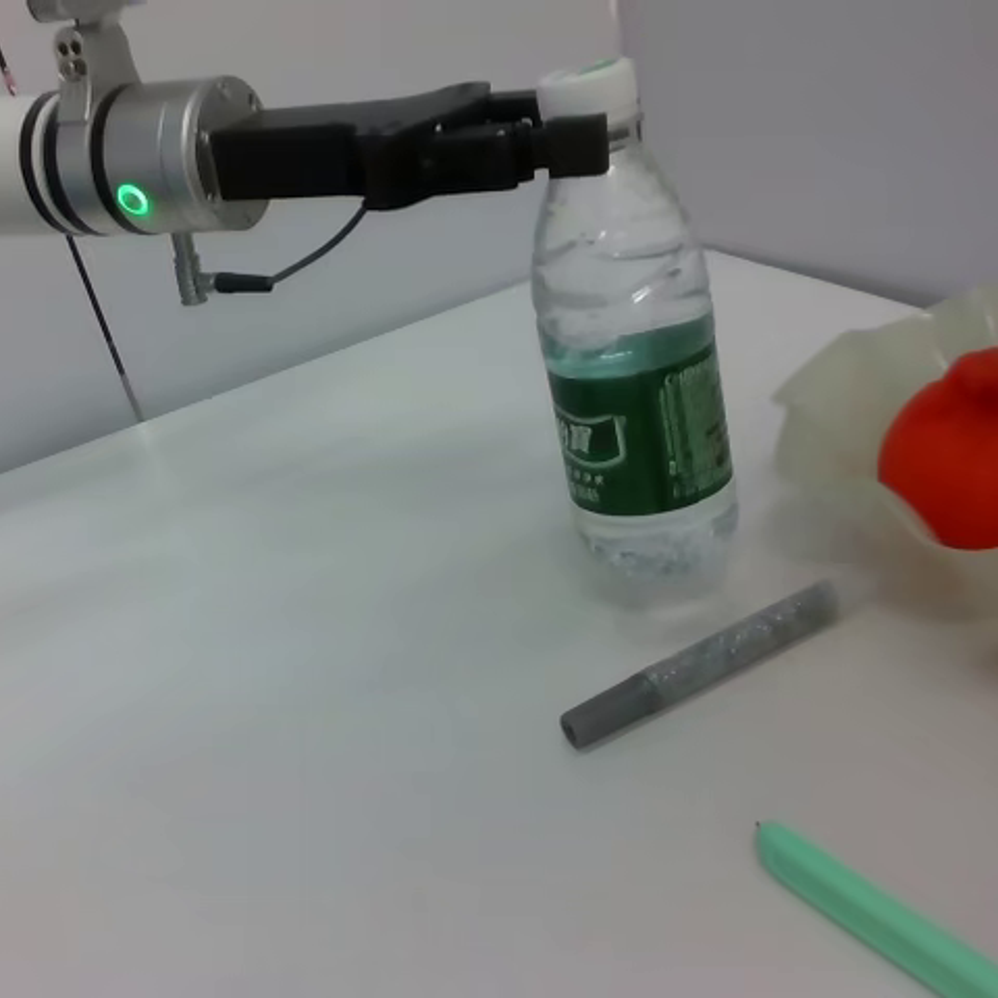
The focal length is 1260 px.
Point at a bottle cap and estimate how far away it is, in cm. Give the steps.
Location: (601, 88)
Opposite edges: (539, 107), (637, 87)
Size in the image = sqrt((637 - 539)**2 + (107 - 87)**2) = 100 px
Actual size ~ 3.1 cm
Distance from the camera = focal length * actual size / size in the image = 1260 * 3.1 / 100 = 39.1 cm
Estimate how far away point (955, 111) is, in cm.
62.0
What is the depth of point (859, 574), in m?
0.48
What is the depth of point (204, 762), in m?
0.48
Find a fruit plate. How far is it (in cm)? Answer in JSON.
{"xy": [841, 404], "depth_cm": 50.8}
